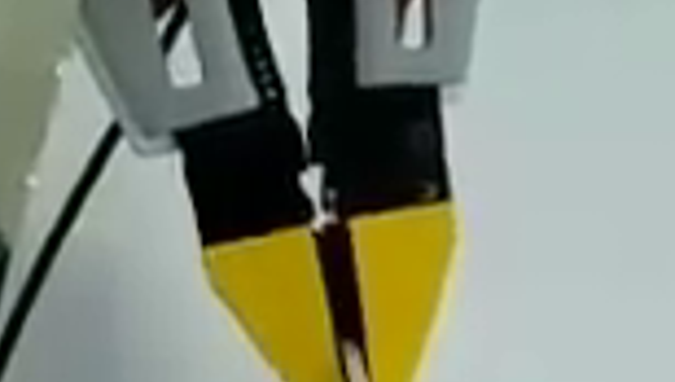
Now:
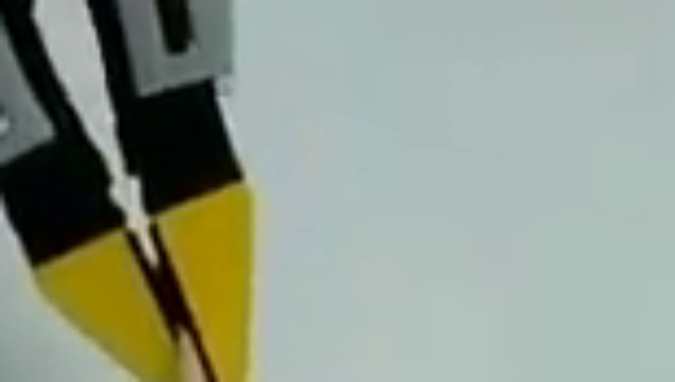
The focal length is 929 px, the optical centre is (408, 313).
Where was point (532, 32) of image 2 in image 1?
[670, 31]
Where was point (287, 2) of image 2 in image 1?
out of view
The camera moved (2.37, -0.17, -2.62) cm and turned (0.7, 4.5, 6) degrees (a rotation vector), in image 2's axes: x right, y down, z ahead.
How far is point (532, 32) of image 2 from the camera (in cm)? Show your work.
Match in image 1: (670, 31)
Lens distortion: too large to triangulate
Depth ≈ 67.5 cm
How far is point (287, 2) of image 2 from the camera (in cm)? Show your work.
Match in image 1: out of view, so can't triangulate
Depth ≈ 61.9 cm
